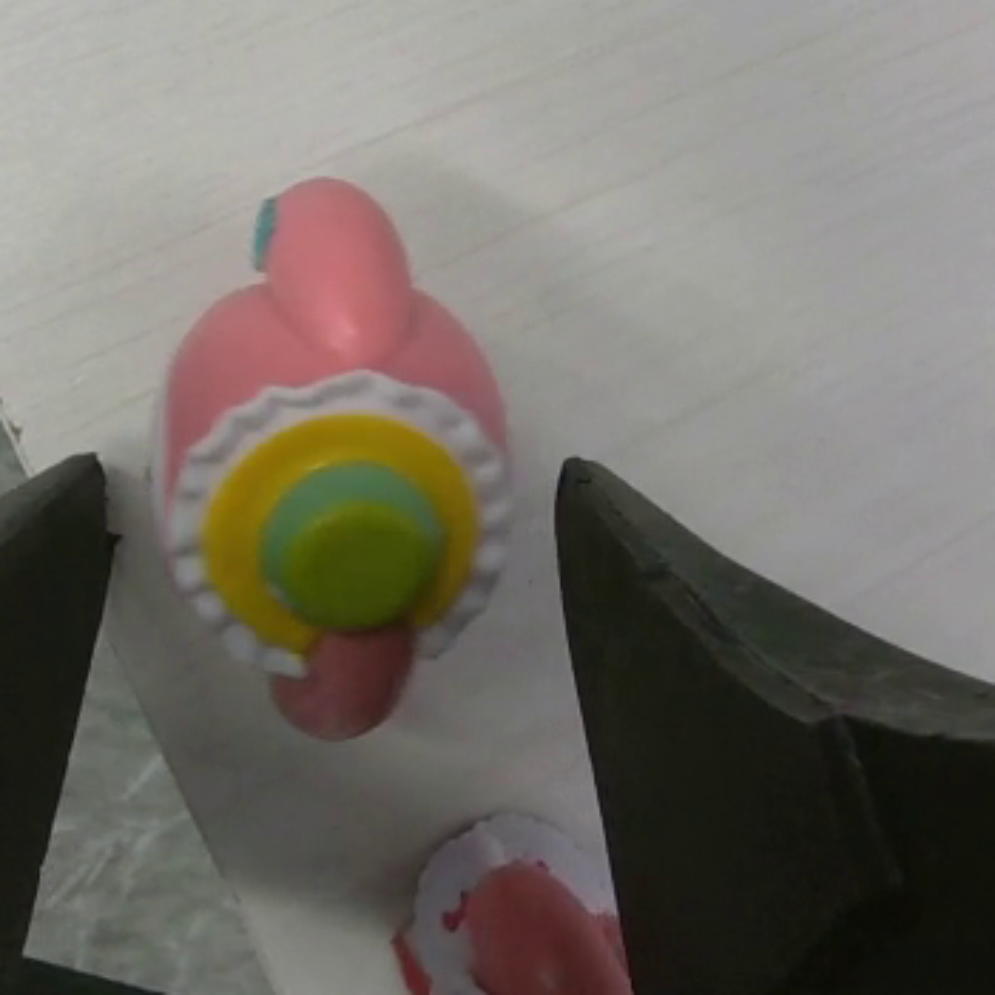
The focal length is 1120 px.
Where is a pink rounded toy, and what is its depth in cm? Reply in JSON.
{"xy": [331, 493], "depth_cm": 10.5}
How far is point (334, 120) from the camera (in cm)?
16.1
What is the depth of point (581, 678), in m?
0.13
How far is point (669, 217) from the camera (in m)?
0.17
